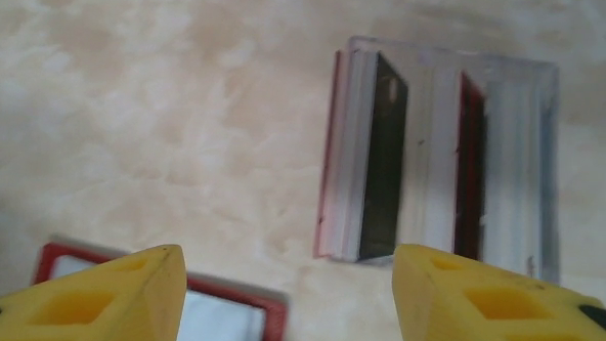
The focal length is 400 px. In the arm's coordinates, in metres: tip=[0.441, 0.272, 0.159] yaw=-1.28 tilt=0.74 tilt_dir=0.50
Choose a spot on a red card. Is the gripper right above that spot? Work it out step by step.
Red card: at (468, 169)
Spot straight below the gripper: (319, 246)
Gap right in the picture ≈ 0.061 m
Gap up in the picture ≈ 0.031 m
Picture right, in the arm's axes = (cos(yaw), sin(yaw)) = (cos(-1.28), sin(-1.28)) = (0.287, -0.958)
Picture up, in the arm's axes = (-sin(yaw), cos(yaw)) = (0.958, 0.287)
Move = gap right × picture right + gap up × picture up = 0.061 × (0.287, -0.958) + 0.031 × (0.958, 0.287) = (0.047, -0.050) m
Target = tip + move = (0.441, 0.272) + (0.047, -0.050) = (0.488, 0.222) m
Length of the move = √(0.047² + (-0.050)²) = 0.069 m
Lined up (within 0.02 m)? 0.069 ≥ 0.02, so no
